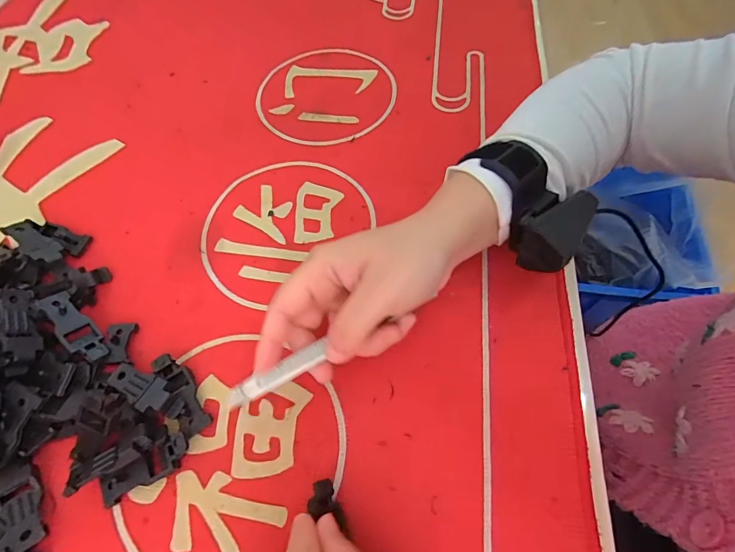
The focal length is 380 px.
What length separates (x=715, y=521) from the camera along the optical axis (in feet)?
0.727

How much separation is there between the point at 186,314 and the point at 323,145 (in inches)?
7.57

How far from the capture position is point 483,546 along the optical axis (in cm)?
20.7

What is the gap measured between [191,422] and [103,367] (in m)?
0.080

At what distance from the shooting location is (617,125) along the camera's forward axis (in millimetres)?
279

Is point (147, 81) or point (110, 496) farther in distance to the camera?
point (147, 81)

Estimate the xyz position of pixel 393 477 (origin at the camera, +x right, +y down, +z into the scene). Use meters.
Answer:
(0.015, 0.118, 0.224)

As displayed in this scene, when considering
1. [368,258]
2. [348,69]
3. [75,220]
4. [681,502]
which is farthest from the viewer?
[348,69]

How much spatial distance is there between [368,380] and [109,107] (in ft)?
1.317

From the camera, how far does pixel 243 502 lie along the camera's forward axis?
22.4 cm

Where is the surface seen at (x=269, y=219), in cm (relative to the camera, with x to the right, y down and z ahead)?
(-8.1, -4.7, 32.0)

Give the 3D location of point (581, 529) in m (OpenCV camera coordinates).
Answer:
(0.115, 0.137, 0.207)

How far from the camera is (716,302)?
0.410 metres

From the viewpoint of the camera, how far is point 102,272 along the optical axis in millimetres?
294

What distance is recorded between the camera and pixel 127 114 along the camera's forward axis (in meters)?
0.400

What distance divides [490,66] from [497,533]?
0.615 m

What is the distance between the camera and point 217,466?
0.233 metres

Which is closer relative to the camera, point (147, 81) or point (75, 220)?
point (75, 220)

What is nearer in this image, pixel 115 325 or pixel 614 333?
pixel 115 325

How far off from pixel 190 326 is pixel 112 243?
11.2 centimetres

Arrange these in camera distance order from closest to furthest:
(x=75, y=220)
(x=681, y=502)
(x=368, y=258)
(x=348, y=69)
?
(x=368, y=258) → (x=681, y=502) → (x=75, y=220) → (x=348, y=69)

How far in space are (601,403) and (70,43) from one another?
710 millimetres

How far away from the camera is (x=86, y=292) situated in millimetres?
286
